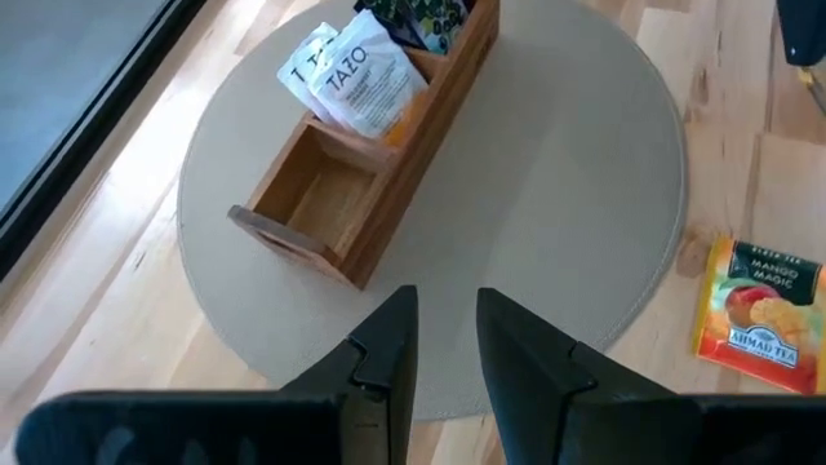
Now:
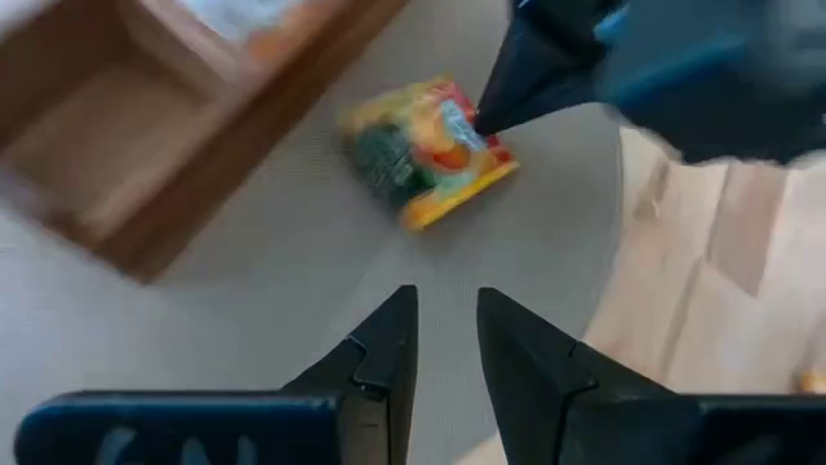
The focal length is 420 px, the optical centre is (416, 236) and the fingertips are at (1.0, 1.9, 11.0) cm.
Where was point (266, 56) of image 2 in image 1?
[399, 139]
